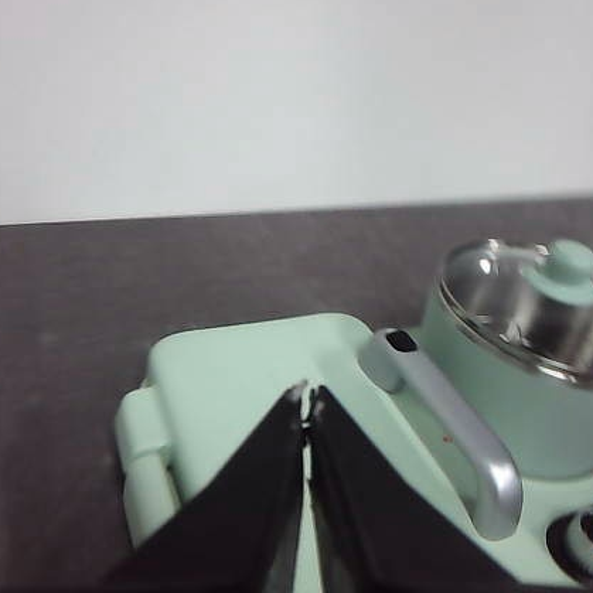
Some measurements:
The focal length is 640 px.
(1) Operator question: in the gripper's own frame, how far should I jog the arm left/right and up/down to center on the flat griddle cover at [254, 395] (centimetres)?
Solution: 3.4cm left, 15.1cm down
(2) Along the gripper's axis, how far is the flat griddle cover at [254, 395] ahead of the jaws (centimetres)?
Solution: 23.8cm
